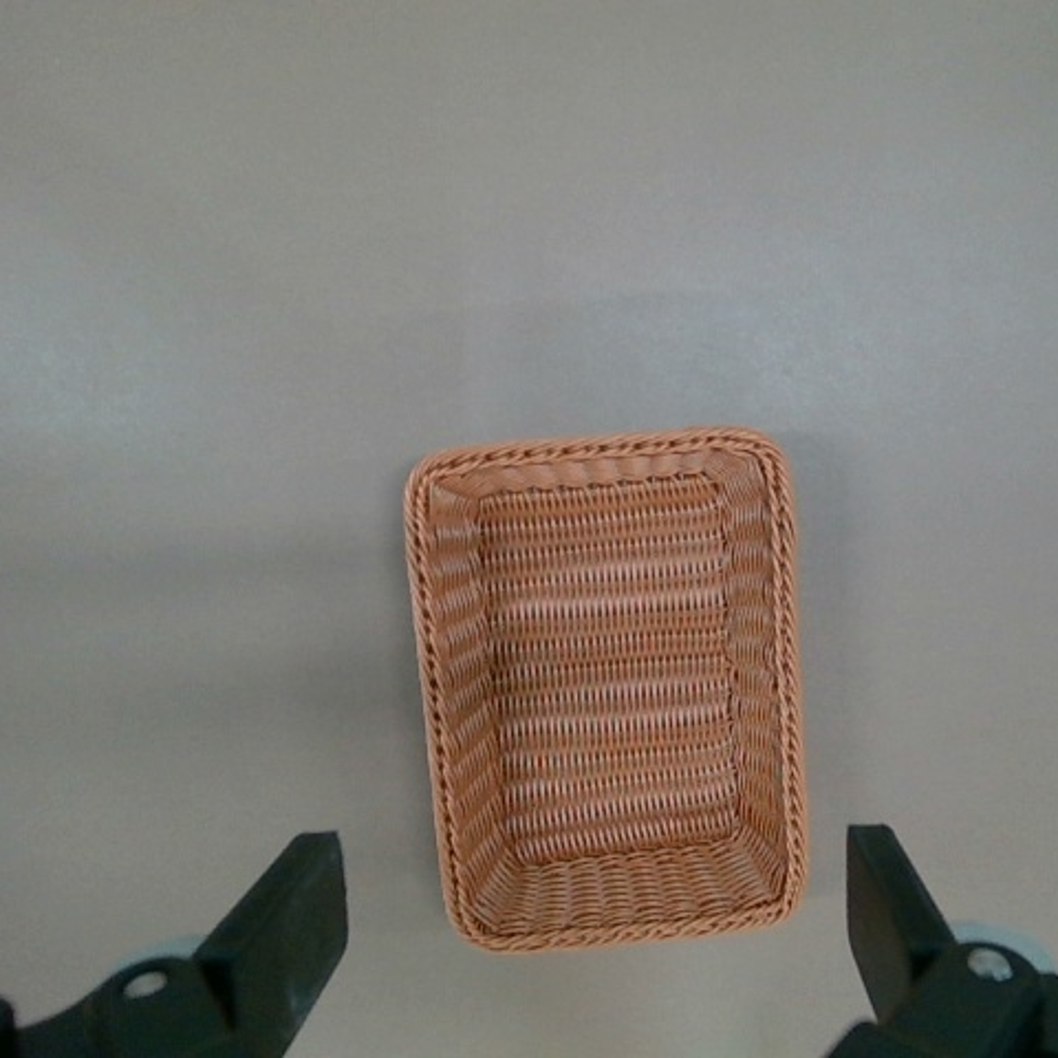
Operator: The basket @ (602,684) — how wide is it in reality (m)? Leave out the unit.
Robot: 0.244
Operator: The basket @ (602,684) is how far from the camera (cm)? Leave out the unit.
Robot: 60.9
